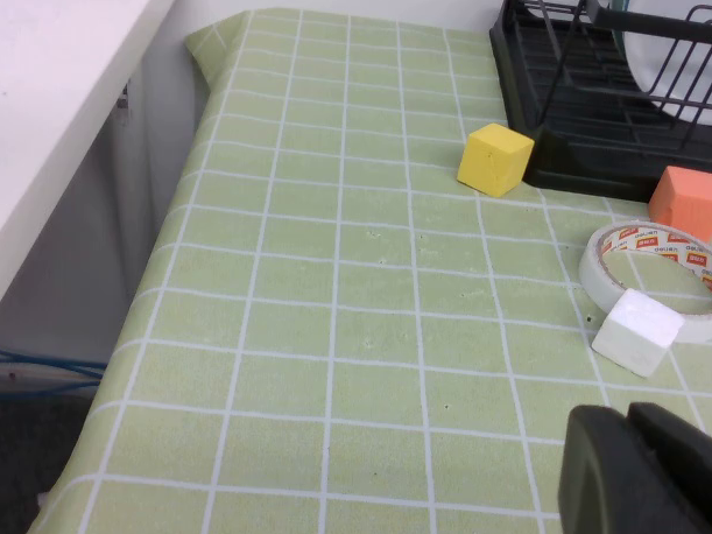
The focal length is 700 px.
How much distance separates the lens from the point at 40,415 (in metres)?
1.241

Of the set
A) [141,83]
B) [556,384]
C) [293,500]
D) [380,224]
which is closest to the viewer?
[293,500]

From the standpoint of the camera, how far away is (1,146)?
433mm

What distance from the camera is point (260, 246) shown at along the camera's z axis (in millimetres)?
448

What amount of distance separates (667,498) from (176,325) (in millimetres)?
334

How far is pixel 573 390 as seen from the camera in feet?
1.262

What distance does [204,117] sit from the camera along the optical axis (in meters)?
0.578

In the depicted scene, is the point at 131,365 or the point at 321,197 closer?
the point at 131,365

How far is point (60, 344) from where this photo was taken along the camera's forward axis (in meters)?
1.114

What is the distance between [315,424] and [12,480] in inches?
39.31

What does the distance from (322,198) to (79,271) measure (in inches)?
24.77

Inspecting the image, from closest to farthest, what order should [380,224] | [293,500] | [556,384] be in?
[293,500]
[556,384]
[380,224]

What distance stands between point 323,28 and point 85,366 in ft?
2.323

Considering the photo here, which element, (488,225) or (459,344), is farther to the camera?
(488,225)

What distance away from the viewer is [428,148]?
57.0 cm

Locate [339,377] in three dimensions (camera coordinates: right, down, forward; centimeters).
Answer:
(-0.9, 5.9, 37.2)

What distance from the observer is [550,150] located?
525 mm

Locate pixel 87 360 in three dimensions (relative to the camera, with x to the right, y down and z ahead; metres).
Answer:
(-0.434, 0.152, 1.137)

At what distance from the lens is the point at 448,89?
657 millimetres

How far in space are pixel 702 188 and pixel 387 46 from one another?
350mm

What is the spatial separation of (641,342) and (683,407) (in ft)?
0.135

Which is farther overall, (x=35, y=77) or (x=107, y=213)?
(x=107, y=213)

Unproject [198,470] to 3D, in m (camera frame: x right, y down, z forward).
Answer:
(-0.072, 0.093, 0.320)
